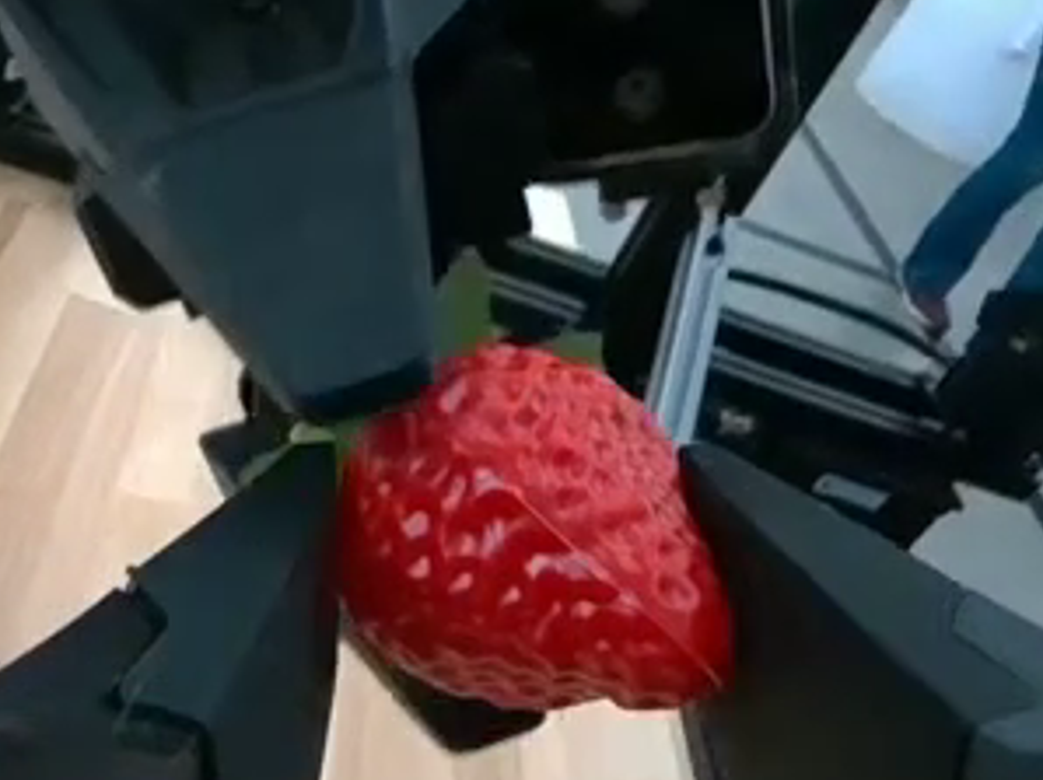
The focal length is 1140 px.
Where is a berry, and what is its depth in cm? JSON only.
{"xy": [530, 526], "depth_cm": 8.6}
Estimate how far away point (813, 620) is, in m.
0.07
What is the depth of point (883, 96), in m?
3.82
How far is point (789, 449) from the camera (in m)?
0.65
